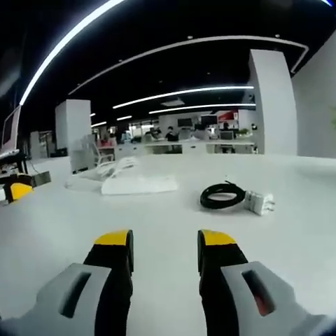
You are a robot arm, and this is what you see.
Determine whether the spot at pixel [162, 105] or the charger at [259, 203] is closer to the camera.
the charger at [259, 203]

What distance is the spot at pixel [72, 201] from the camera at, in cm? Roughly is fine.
33 cm

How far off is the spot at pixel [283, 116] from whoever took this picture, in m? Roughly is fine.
1.91 m

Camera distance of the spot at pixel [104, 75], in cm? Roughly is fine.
310 cm

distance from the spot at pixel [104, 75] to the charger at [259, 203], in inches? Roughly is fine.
167 in

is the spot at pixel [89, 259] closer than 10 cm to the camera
yes

